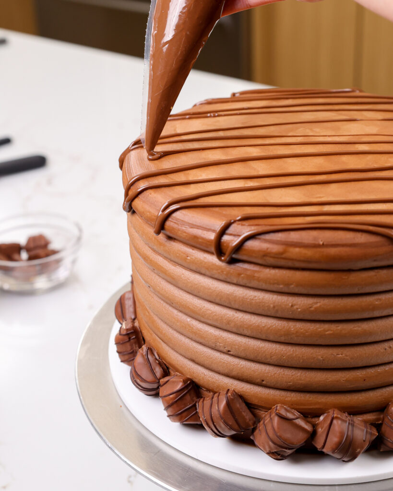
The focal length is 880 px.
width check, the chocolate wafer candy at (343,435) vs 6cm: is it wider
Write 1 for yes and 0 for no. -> 0
